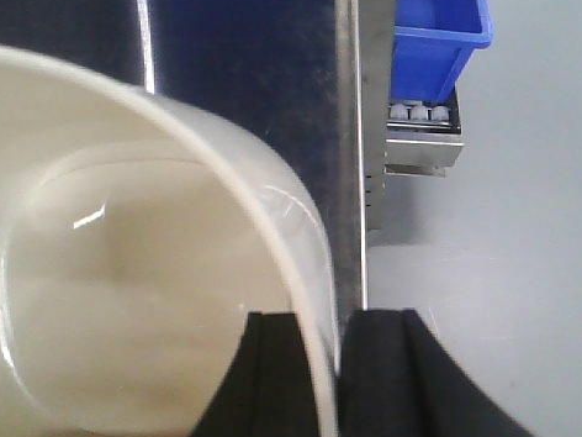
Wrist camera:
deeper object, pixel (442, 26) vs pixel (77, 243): Pixel (442, 26)
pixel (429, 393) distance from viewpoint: 3.4 inches
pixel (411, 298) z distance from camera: 44.1 inches
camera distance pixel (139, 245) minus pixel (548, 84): -43.9 inches
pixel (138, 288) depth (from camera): 7.3 inches
